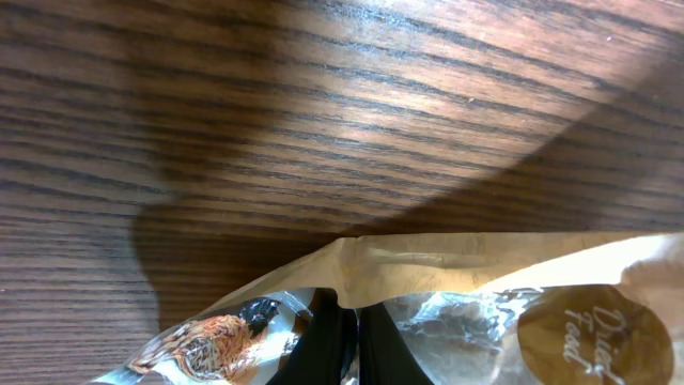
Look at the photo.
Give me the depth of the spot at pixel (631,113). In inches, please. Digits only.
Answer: 3.7
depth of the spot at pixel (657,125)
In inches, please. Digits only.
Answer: 3.8
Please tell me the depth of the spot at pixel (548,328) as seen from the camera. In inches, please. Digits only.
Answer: 4.8
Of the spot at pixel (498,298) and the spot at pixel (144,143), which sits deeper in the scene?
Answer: spot at pixel (498,298)
